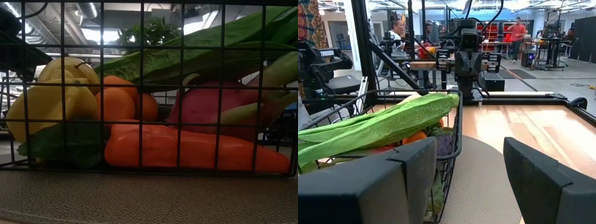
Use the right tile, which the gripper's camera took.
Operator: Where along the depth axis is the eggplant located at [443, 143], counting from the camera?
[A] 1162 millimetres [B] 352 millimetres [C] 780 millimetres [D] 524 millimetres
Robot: [B]
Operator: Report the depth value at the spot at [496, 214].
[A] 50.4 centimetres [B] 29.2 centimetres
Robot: [B]
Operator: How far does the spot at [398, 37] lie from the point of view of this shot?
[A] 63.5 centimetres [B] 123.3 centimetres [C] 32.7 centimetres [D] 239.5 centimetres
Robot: [D]
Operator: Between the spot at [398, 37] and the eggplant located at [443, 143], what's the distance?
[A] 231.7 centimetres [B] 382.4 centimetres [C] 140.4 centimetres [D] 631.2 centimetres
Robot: [A]
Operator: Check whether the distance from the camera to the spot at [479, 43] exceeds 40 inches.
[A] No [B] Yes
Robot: [A]
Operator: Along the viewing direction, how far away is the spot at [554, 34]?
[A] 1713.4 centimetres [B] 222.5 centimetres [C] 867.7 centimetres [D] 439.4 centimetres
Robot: [D]
